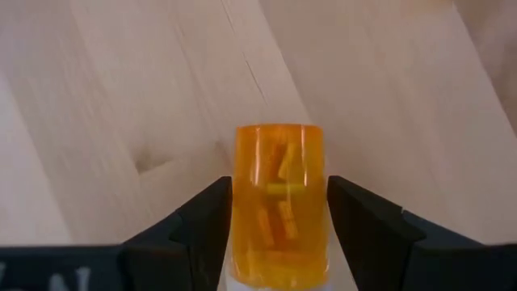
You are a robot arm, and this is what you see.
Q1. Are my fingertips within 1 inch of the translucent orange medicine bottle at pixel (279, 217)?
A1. Yes.

